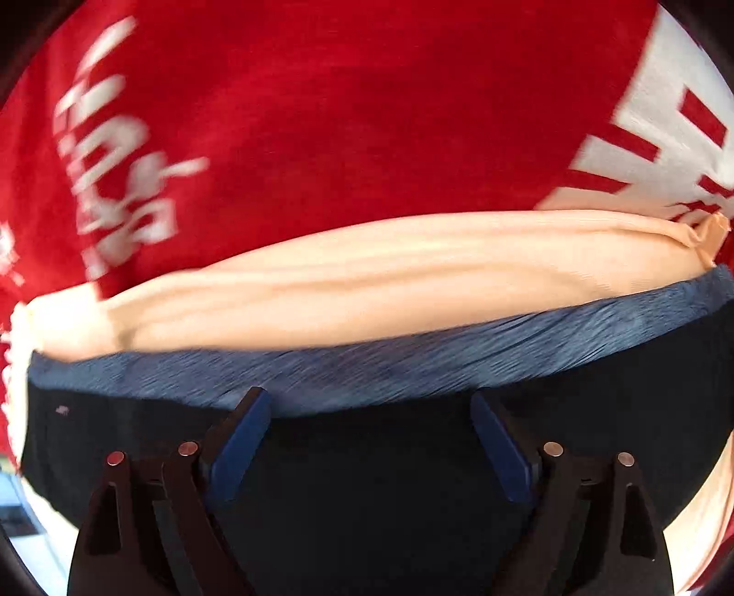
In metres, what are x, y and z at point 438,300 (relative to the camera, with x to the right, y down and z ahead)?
(0.029, -0.005, 0.117)

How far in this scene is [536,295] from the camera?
115 mm

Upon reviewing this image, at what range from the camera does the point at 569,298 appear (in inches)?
4.53

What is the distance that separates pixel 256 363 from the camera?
5.00 inches

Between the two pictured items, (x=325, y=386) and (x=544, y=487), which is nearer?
(x=544, y=487)

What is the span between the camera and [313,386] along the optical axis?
12.6cm

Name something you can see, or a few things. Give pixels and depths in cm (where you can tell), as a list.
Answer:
- blue-grey patterned band (413, 352)
- peach garment (367, 284): 11.7 cm
- dark navy pants (367, 495): 10.8 cm

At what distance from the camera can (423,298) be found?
11.7 centimetres

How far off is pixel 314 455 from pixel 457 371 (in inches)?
3.02

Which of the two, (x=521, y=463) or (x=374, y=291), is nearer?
(x=521, y=463)

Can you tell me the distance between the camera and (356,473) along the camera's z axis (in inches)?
4.48

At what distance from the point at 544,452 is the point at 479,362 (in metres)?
0.057

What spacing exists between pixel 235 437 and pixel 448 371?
91mm

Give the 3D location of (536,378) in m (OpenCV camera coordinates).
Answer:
(0.080, 0.032, 0.117)

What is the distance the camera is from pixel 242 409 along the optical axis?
0.098 metres

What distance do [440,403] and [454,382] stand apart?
0.012 metres

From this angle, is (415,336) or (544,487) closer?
(544,487)

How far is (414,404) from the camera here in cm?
12.4
